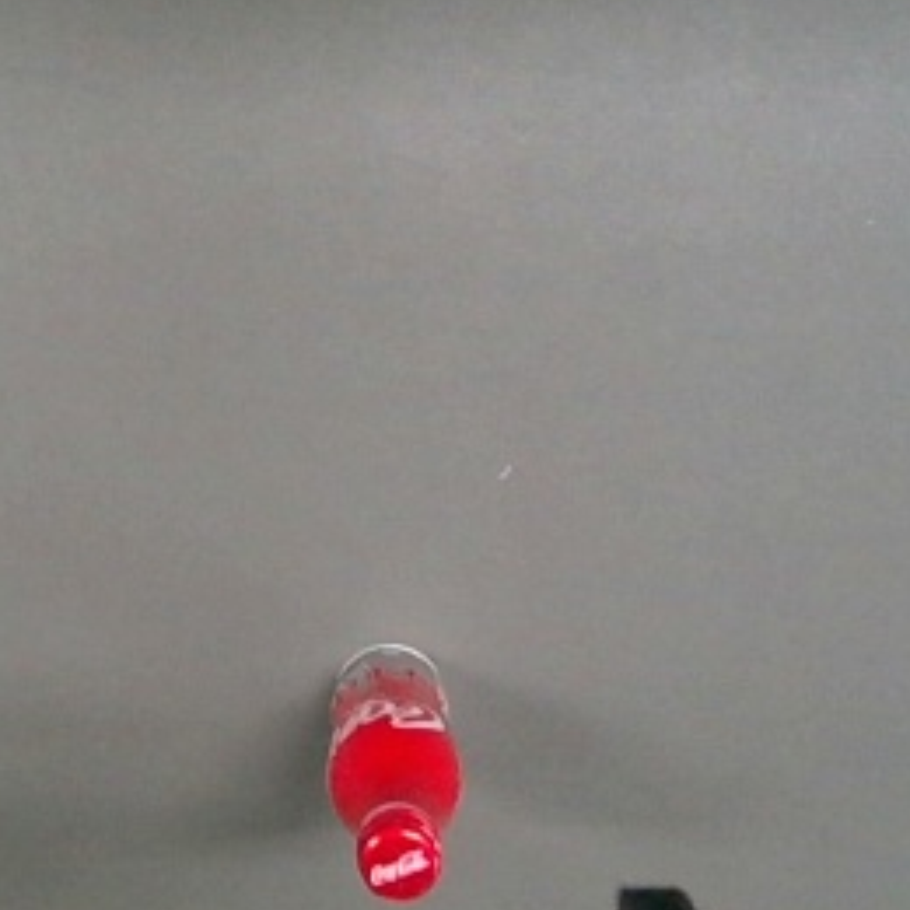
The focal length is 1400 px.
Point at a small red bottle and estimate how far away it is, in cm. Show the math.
Location: (393, 761)
Endpoints: (330, 771), (460, 771)
Size in pixels = 460 − 330 = 130 px
Physical size ≈ 5.2 cm
Depth = focal length × physical size ÷ size in pixels = 1400 × 5.2 ÷ 130 = 56.0 cm
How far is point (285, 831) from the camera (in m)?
0.649
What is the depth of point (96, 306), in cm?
61.9
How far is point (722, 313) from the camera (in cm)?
61.3
